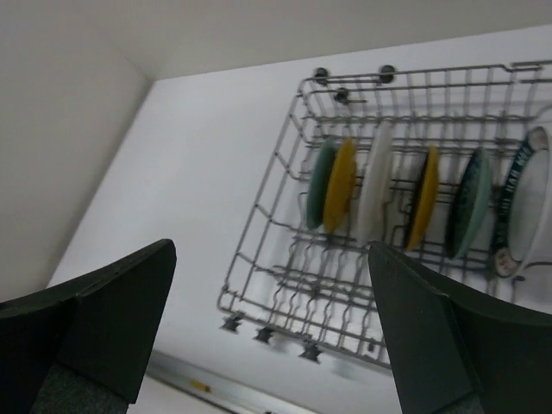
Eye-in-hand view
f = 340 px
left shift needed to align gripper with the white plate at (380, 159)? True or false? False.
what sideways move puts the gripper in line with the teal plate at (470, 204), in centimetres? Looks like 23.1 centimetres right.
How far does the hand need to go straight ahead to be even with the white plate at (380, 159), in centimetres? Approximately 23.0 centimetres.
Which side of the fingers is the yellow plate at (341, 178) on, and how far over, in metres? Just about 0.083 metres right.
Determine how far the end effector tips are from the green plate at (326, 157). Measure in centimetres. 33.4 centimetres, roughly.
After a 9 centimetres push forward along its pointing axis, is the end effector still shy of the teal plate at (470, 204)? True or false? True.
